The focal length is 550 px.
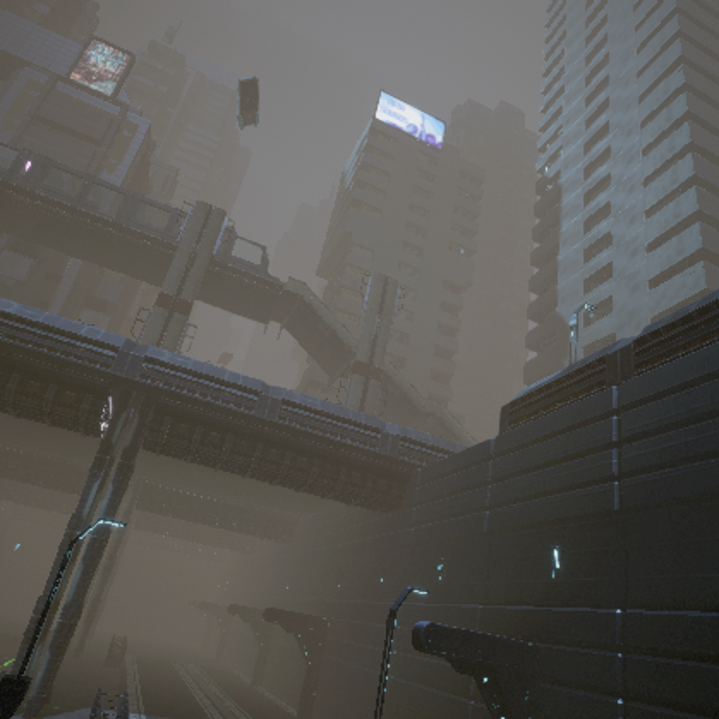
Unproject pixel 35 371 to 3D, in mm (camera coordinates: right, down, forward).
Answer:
(-12690, 520, 21886)

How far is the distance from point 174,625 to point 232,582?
14983mm

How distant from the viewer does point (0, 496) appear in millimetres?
50254

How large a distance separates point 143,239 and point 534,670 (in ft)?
120

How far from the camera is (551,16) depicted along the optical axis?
219 feet

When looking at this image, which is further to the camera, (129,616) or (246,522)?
(129,616)

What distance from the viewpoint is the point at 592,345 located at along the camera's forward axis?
39.7 metres

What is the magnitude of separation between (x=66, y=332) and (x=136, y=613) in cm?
6077

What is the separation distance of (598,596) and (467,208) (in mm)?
63948

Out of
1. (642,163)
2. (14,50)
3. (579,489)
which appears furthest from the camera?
(14,50)

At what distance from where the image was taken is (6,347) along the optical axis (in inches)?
854

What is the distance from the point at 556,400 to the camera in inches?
719

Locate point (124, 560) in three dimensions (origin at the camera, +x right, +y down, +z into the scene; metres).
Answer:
(-30.81, 26.51, 71.97)

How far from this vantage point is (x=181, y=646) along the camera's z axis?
205 ft

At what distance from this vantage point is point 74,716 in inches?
777

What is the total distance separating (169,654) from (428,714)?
39.7 m

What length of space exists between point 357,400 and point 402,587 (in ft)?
54.6

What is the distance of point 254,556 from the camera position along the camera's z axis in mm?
55160

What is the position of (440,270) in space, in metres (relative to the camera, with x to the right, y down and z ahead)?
(9.73, -10.55, 66.00)

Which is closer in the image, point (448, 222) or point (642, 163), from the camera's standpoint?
point (642, 163)

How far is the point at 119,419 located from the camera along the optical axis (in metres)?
22.9

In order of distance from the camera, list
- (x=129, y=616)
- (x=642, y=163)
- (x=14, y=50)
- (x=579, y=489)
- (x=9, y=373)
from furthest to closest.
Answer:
(x=129, y=616) > (x=14, y=50) > (x=642, y=163) > (x=9, y=373) > (x=579, y=489)

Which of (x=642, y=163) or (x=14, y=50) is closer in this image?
(x=642, y=163)
